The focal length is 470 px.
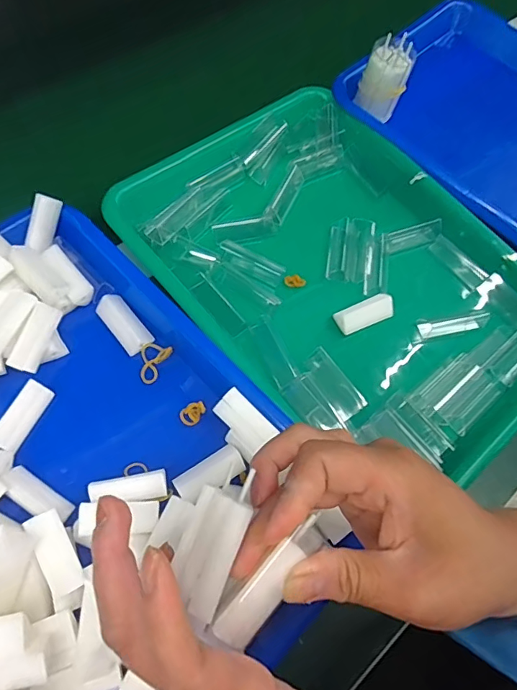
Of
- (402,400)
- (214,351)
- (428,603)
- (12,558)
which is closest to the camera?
(428,603)

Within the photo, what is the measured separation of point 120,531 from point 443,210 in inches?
14.48

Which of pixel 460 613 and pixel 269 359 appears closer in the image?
pixel 460 613

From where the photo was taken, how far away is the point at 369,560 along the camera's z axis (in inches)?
7.59

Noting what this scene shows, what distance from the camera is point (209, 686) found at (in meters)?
0.15

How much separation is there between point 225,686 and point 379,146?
41.3 cm

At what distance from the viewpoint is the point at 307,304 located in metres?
0.38

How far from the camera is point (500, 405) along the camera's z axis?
36.6 cm

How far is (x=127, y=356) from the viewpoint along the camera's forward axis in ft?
1.11

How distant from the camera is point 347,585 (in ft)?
0.62

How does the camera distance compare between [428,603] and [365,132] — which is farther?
[365,132]

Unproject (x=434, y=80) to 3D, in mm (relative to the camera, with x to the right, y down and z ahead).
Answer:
(218, -327, 583)

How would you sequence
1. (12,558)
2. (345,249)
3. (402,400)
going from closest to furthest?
(12,558) < (402,400) < (345,249)

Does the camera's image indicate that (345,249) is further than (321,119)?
No

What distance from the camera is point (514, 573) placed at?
19.7cm

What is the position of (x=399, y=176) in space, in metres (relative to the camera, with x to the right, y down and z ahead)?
(0.126, -0.151, 0.420)

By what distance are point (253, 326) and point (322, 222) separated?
12.0 centimetres

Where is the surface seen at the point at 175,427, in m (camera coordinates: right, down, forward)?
(-0.057, 0.057, 0.324)

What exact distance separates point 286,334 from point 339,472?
0.18m

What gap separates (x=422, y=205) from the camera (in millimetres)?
418

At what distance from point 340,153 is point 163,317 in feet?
0.74

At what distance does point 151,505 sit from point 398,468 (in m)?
0.16

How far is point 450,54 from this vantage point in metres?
0.55
